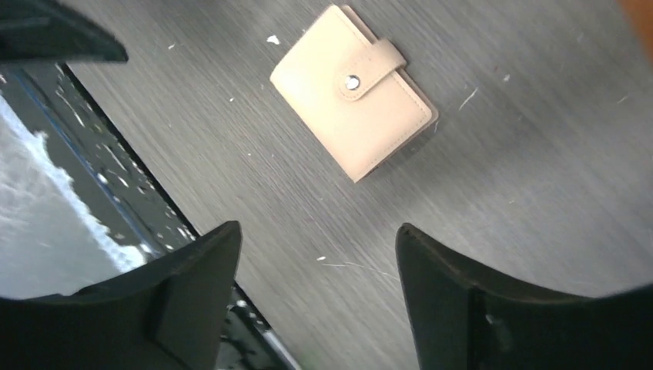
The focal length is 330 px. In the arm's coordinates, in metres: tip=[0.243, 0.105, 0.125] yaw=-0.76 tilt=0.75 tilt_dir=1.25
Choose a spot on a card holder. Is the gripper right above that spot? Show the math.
Card holder: pixel (341, 80)
Spot straight below the gripper: (373, 182)
Error right in the image ≈ -0.019 m
Error up in the image ≈ 0.074 m
Image right, in the arm's axes = (cos(yaw), sin(yaw)) = (cos(-0.76), sin(-0.76)) = (0.725, -0.689)
Image up, in the arm's axes = (-sin(yaw), cos(yaw)) = (0.689, 0.725)
Move = error right × image right + error up × image up = -0.019 × (0.725, -0.689) + 0.074 × (0.689, 0.725) = (0.037, 0.067) m
New position = tip + move = (0.243, 0.105) + (0.037, 0.067) = (0.280, 0.172) m
Length of the move = √(0.037² + 0.067²) = 0.077 m
Lined up (within 0.02 m)? 0.077 ≥ 0.02, so no
